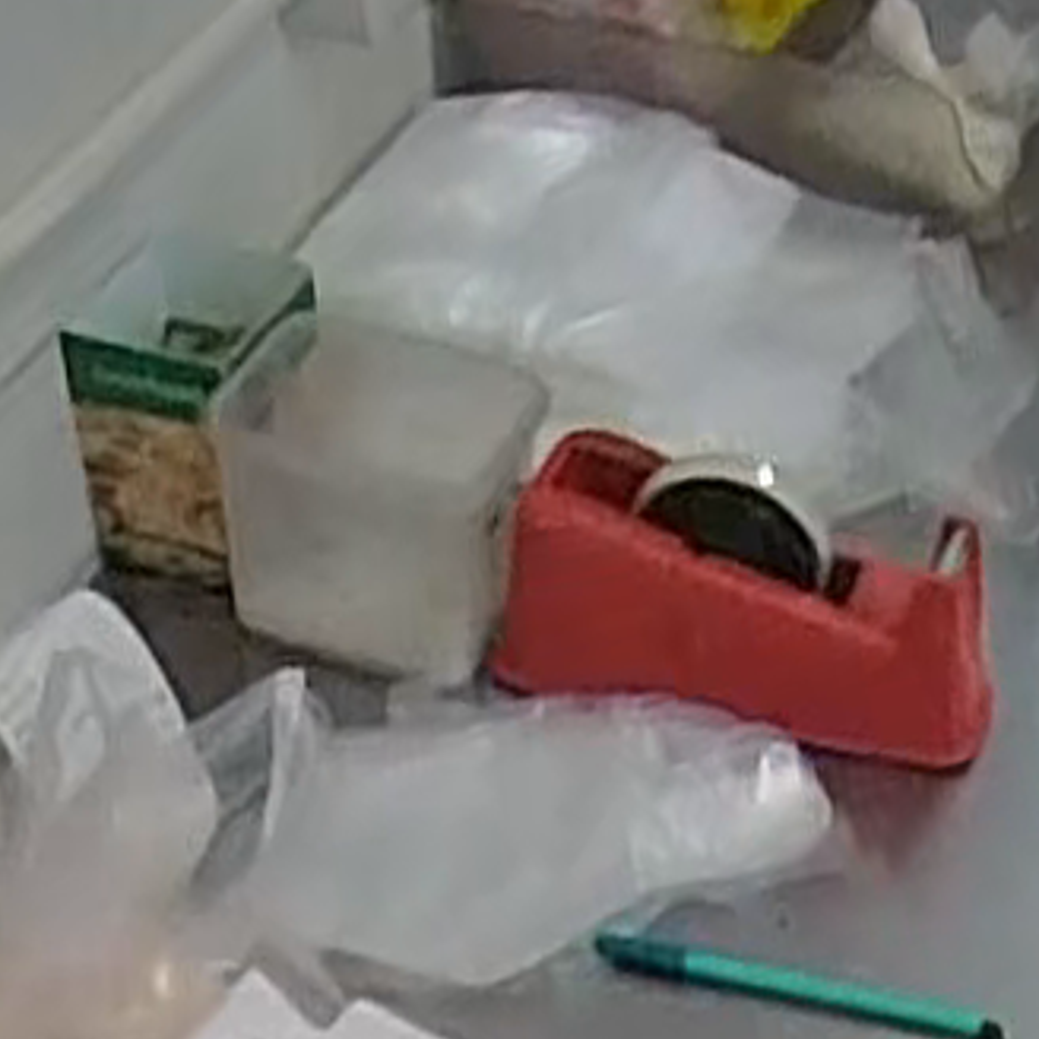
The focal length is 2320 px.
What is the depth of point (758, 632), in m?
0.92
